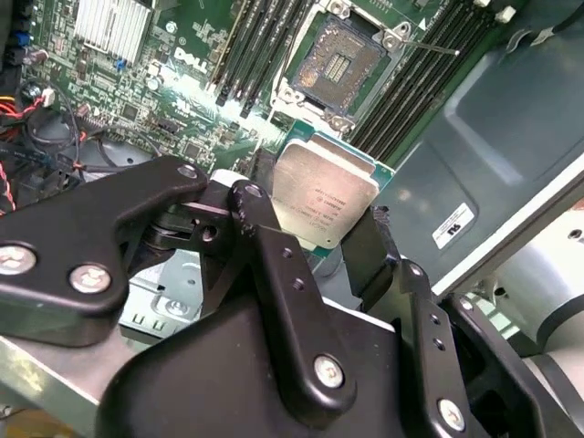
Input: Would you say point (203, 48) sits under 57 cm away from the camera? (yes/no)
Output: yes
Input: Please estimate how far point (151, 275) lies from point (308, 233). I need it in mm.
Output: about 199 mm
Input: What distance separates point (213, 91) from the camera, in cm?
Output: about 28.7 cm
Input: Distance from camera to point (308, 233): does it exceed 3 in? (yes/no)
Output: yes
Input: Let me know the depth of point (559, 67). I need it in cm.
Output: about 20.5 cm
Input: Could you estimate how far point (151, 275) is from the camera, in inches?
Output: about 12.0 in
